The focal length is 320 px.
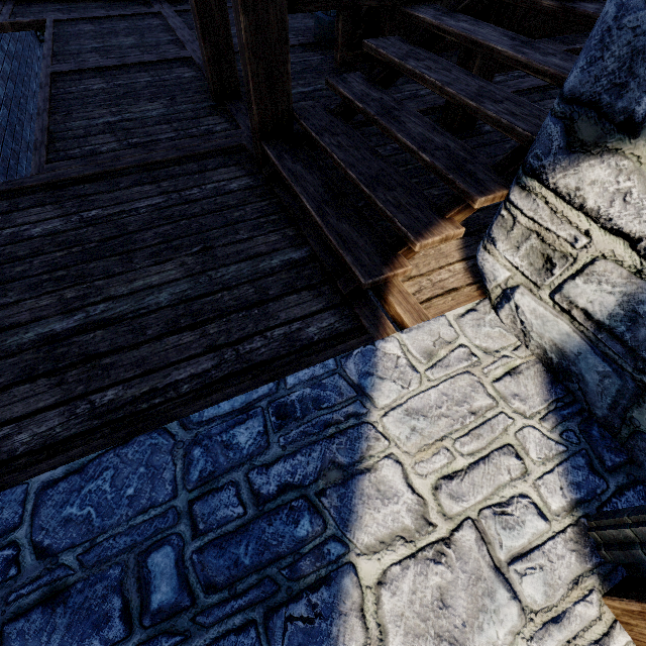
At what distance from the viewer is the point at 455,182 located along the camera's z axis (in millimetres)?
1874

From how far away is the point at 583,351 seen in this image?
65.1 inches

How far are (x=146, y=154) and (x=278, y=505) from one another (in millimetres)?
3491

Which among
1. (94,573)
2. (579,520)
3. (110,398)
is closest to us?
(94,573)

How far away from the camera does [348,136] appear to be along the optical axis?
257cm

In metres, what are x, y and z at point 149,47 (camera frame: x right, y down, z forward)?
(-2.87, -4.56, 5.36)

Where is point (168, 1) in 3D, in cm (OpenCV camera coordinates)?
(-350, -726, 729)

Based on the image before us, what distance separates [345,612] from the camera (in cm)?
126

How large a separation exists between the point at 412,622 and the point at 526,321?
1.60 metres

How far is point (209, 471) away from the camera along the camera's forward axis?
1551 millimetres

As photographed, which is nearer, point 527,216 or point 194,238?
point 527,216

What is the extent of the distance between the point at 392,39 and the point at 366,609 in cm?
382

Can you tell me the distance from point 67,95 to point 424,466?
19.3 ft

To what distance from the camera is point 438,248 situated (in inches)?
101

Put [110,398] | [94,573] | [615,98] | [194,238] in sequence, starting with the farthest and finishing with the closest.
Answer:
[194,238] > [110,398] > [94,573] > [615,98]

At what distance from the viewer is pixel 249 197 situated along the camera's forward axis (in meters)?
2.94

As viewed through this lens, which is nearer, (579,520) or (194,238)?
(579,520)

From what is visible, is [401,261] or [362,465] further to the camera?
[401,261]

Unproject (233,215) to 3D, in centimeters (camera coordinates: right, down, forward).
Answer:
(-77, -92, 278)

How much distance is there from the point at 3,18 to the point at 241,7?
7674mm

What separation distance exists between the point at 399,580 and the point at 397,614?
0.10 m

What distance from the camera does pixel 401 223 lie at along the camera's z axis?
194 centimetres

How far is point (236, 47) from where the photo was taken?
5.35 metres
